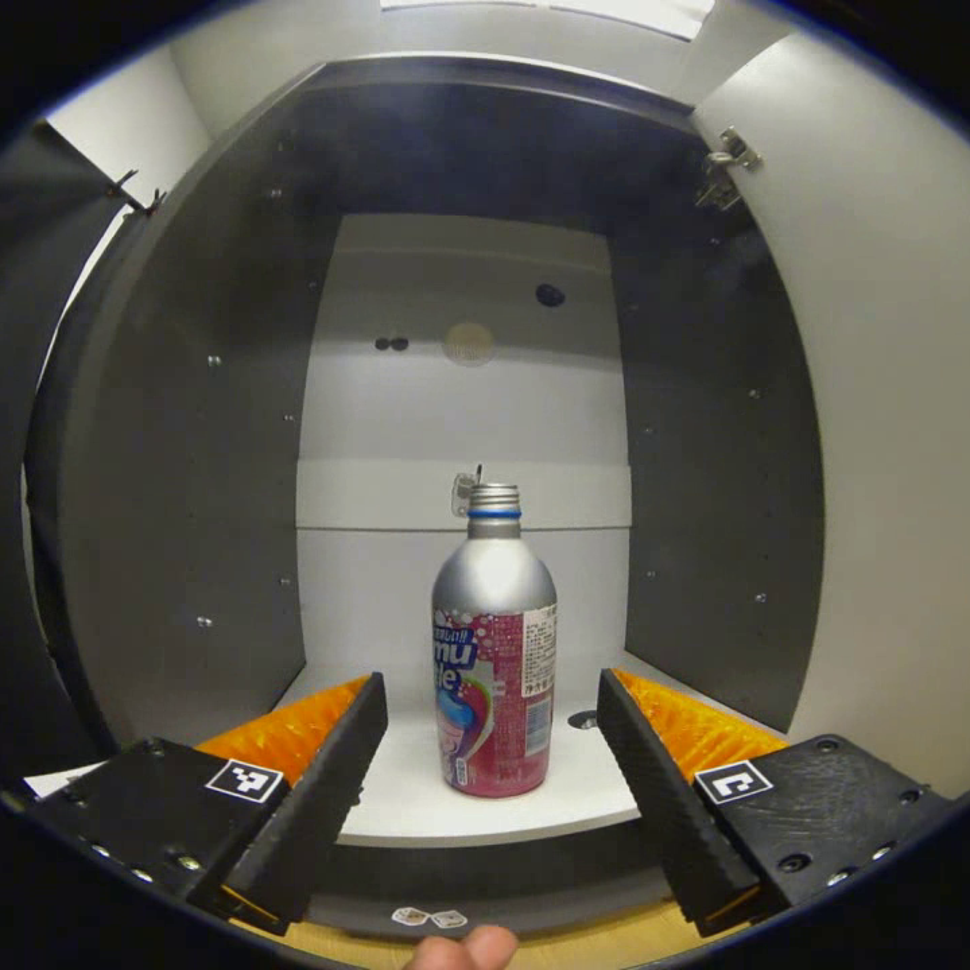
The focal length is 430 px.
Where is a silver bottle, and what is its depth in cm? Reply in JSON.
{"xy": [493, 659], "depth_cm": 18.1}
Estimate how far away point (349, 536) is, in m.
0.38
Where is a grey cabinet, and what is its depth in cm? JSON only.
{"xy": [185, 470], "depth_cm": 17.5}
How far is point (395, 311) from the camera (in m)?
0.41
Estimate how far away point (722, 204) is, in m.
0.24
